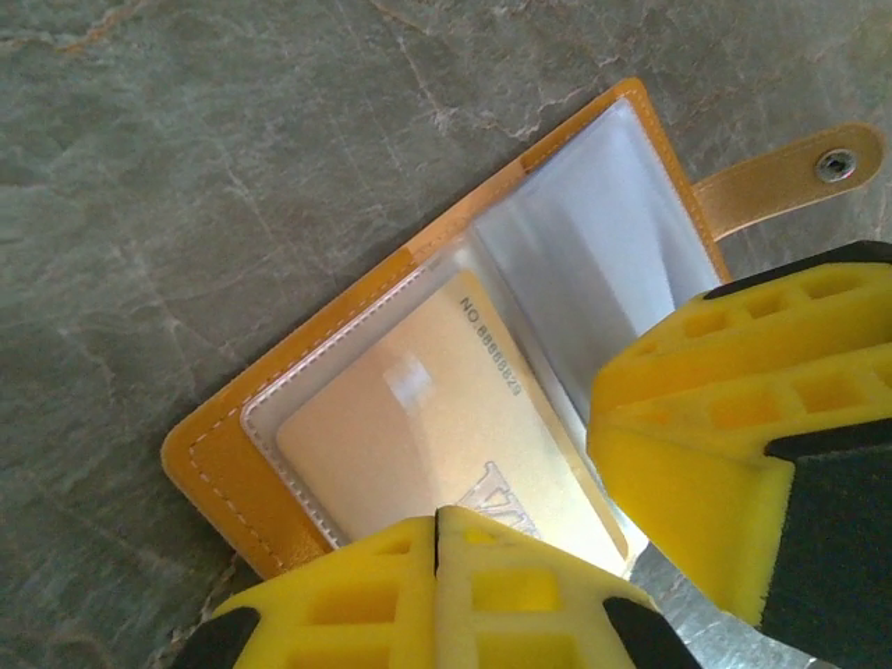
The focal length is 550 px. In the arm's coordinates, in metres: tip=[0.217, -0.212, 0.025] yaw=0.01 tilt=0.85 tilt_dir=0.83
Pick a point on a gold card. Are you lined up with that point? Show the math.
Gold card: at (446, 432)
Spot straight below the gripper: (392, 522)
Error right in the picture ≈ 0.007 m
Error up in the picture ≈ 0.018 m
Picture right, in the arm's axes = (cos(yaw), sin(yaw)) = (cos(0.01), sin(0.01)) = (1.000, 0.010)
Picture up, in the arm's axes = (-sin(yaw), cos(yaw)) = (-0.010, 1.000)
Move = error right · picture right + error up · picture up = 0.007 · (1.000, 0.010) + 0.018 · (-0.010, 1.000) = (0.007, 0.018) m
New position = tip + move = (0.217, -0.212) + (0.007, 0.018) = (0.224, -0.194) m
Length of the move = √(0.007² + 0.018²) = 0.019 m
Lined up (within 0.02 m)? 0.019 < 0.02, so yes
